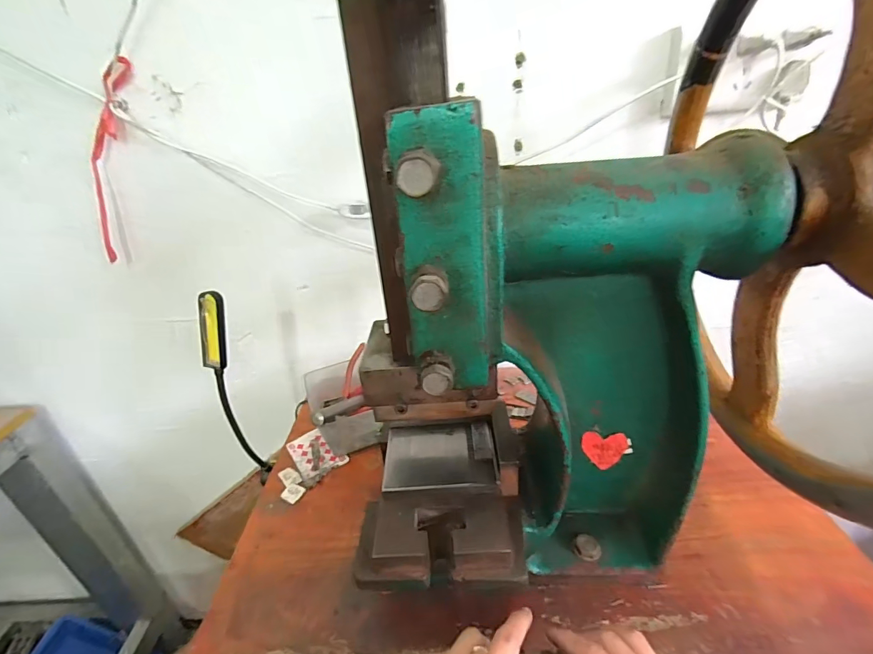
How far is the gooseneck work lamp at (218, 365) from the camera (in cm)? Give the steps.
Edges: (205, 290), (261, 484)
Physical size ≈ 23.2 cm
Size in the image = √((261 - 205)² + (484 - 290)²) = 202 px
Focal length ≈ 420 px
Depth = focal length × physical size / size in the image = 420 × 23.2 / 202 = 48.2 cm
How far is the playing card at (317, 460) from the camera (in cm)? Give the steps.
Edges: (303, 481), (346, 455)
Physical size ≈ 6.6 cm
Size in the image = √((346 - 303)² + (481 - 455)²) = 50 px
Depth = focal length × physical size / size in the image = 420 × 6.6 / 50 = 55.4 cm
